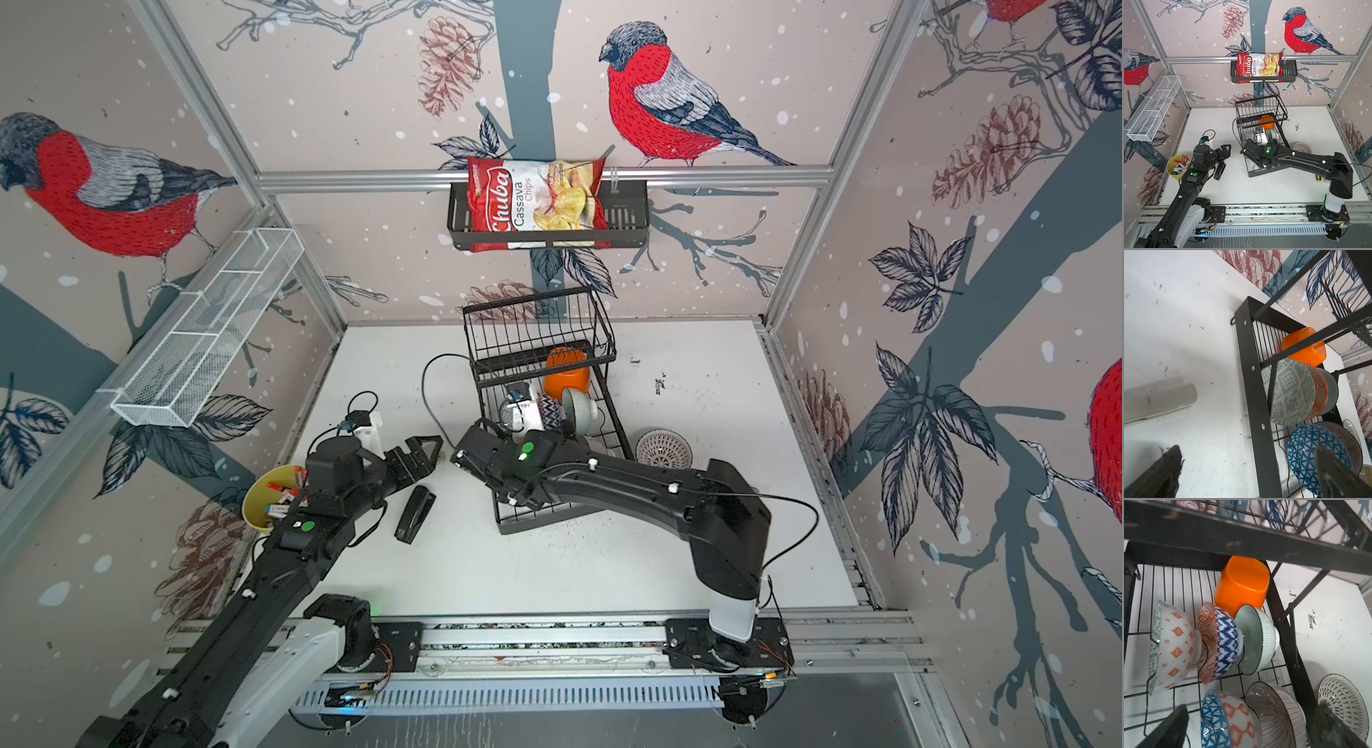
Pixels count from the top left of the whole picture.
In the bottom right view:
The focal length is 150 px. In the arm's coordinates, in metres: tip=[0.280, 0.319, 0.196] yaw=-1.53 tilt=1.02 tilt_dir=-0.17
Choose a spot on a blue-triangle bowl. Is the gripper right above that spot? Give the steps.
Blue-triangle bowl: at (1216, 725)
Spot straight below the gripper: (1228, 714)
Gap right in the image ~ -0.010 m
Gap up in the image ~ -0.010 m
Image right, in the arm's axes = (cos(yaw), sin(yaw)) = (cos(-1.53), sin(-1.53)) = (0.041, -0.999)
Image up, in the arm's axes = (-sin(yaw), cos(yaw)) = (0.999, 0.041)
Move = gap right * image right + gap up * image up = -0.010 * (0.041, -0.999) + (-0.010) * (0.999, 0.041) = (-0.010, 0.010) m
Goal = tip + move = (0.280, 0.319) + (-0.010, 0.010) = (0.270, 0.329) m
Distance to move = sqrt((-0.010)**2 + 0.010**2) = 0.014 m
Lined up (within 0.02 m)? 0.014 < 0.02, so yes
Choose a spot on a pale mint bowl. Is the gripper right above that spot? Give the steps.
Pale mint bowl: at (1259, 640)
Spot straight below the gripper: (1228, 714)
Gap right in the image ~ 0.044 m
Gap up in the image ~ 0.090 m
Image right, in the arm's axes = (cos(yaw), sin(yaw)) = (cos(-1.53), sin(-1.53)) = (0.041, -0.999)
Image up, in the arm's axes = (-sin(yaw), cos(yaw)) = (0.999, 0.041)
Move = gap right * image right + gap up * image up = 0.044 * (0.041, -0.999) + 0.090 * (0.999, 0.041) = (0.092, -0.040) m
Goal = tip + move = (0.280, 0.319) + (0.092, -0.040) = (0.372, 0.279) m
Distance to move = sqrt(0.092**2 + (-0.040)**2) = 0.100 m
Lined up (within 0.02 m)? 0.100 >= 0.02, so no
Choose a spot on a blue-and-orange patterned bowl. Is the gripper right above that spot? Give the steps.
Blue-and-orange patterned bowl: at (1223, 642)
Spot straight below the gripper: (1228, 714)
Gap right in the image ~ -0.011 m
Gap up in the image ~ 0.075 m
Image right, in the arm's axes = (cos(yaw), sin(yaw)) = (cos(-1.53), sin(-1.53)) = (0.041, -0.999)
Image up, in the arm's axes = (-sin(yaw), cos(yaw)) = (0.999, 0.041)
Move = gap right * image right + gap up * image up = -0.011 * (0.041, -0.999) + 0.075 * (0.999, 0.041) = (0.074, 0.014) m
Goal = tip + move = (0.280, 0.319) + (0.074, 0.014) = (0.354, 0.333) m
Distance to move = sqrt(0.074**2 + 0.014**2) = 0.075 m
Lined up (within 0.02 m)? 0.075 >= 0.02, so no
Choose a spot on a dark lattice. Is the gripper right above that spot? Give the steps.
Dark lattice: at (1340, 702)
Spot straight below the gripper: (1228, 714)
Gap right in the image ~ 0.255 m
Gap up in the image ~ 0.020 m
Image right, in the arm's axes = (cos(yaw), sin(yaw)) = (cos(-1.53), sin(-1.53)) = (0.041, -0.999)
Image up, in the arm's axes = (-sin(yaw), cos(yaw)) = (0.999, 0.041)
Move = gap right * image right + gap up * image up = 0.255 * (0.041, -0.999) + 0.020 * (0.999, 0.041) = (0.030, -0.254) m
Goal = tip + move = (0.280, 0.319) + (0.030, -0.254) = (0.310, 0.065) m
Distance to move = sqrt(0.030**2 + (-0.254)**2) = 0.256 m
Lined up (within 0.02 m)? 0.256 >= 0.02, so no
